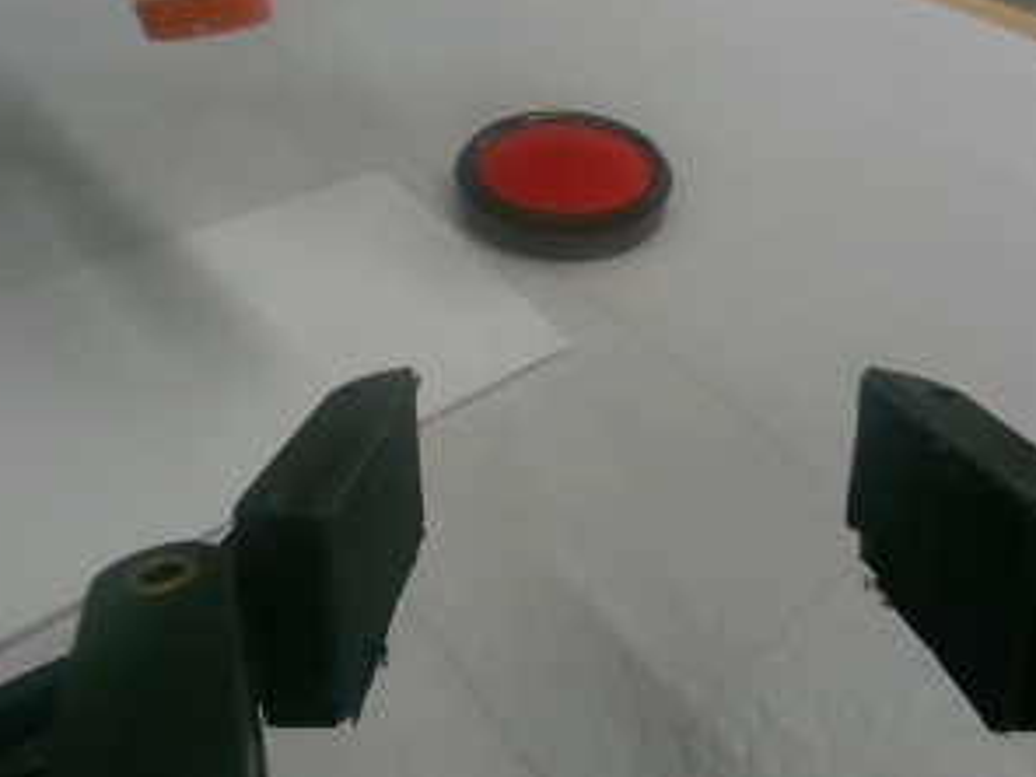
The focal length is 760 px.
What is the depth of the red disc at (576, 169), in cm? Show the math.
True size ≈ 5.6 cm
Endpoints: (477, 169), (652, 169)
Size in pixels = 652 - 477 = 175 px
Distance from the camera = focal length × true size / size in pixels = 760 × 5.6 / 175 = 24.3 cm
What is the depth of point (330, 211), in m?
0.240
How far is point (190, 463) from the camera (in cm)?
17.2
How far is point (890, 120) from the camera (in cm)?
29.8
